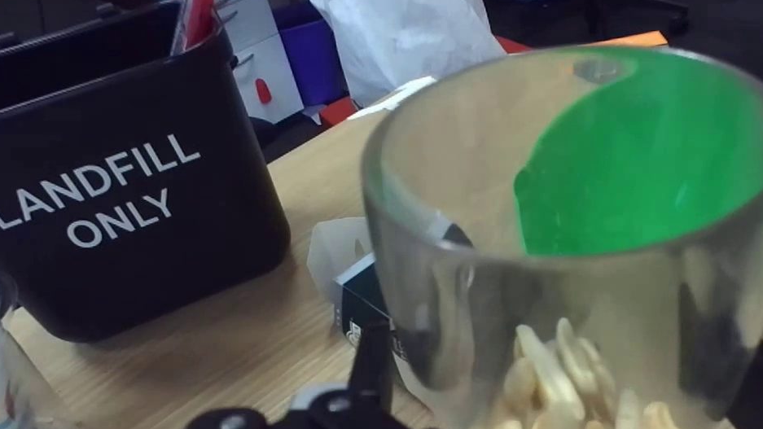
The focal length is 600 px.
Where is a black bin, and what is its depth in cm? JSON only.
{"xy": [203, 260], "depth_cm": 39.1}
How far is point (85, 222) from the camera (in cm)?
33.7
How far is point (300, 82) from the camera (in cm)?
222.6
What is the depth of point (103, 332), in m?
0.39
